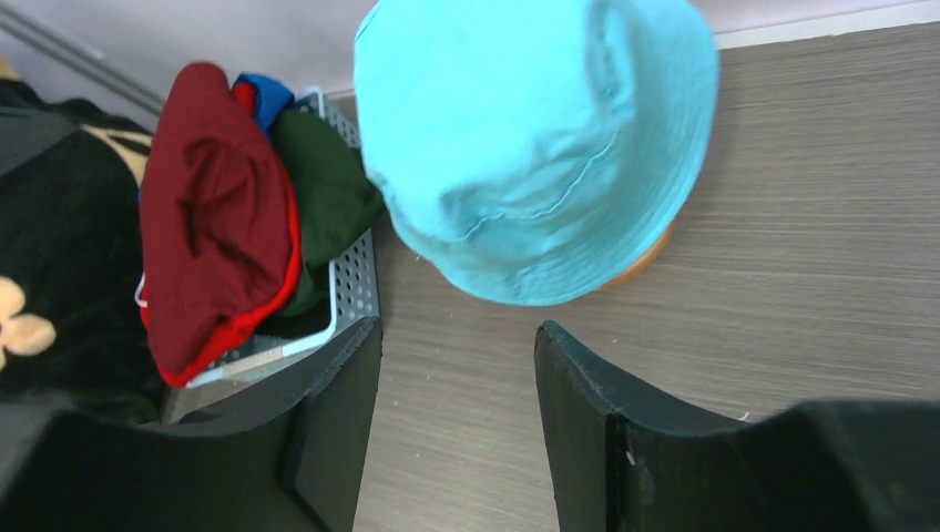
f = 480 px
Q: Moving straight from the camera at a steady speed, which of the red hat or the blue cap at pixel (537, 100) would be reached sooner?
A: The blue cap
Q: Viewed in portrait after a clockwise quarter-turn, does the red hat lie toward the bottom or top?
A: Top
Q: Which side of the red hat is the blue cap at pixel (537, 100) not on, left or right?
A: Left
Q: If objects in the photo were listed from top to bottom, which of the red hat or the blue cap at pixel (537, 100) would come earlier?
A: The blue cap
Q: If you swept your eyes up from the bottom edge of the picture, which of the blue cap at pixel (537, 100) or the red hat would you come to first?
A: The red hat
